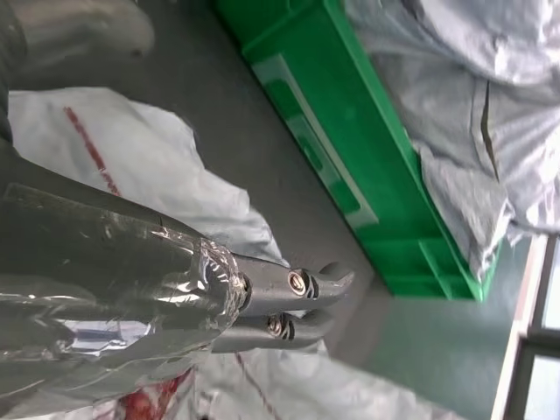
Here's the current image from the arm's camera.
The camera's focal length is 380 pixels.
<question>From this vantage point, how far off is the spot at (271, 37)? Roughly is fine.</question>
<answer>The spot at (271, 37) sits about 27 centimeters away.</answer>
<question>Give me the direct distance from the spot at (256, 188) to the spot at (348, 260). Roughly is fine.</question>
<answer>Estimated: 13 centimeters.</answer>
<question>Is the distance from the camera to the spot at (348, 260) greater than the distance to the spot at (256, 188)?</question>
<answer>Yes.</answer>
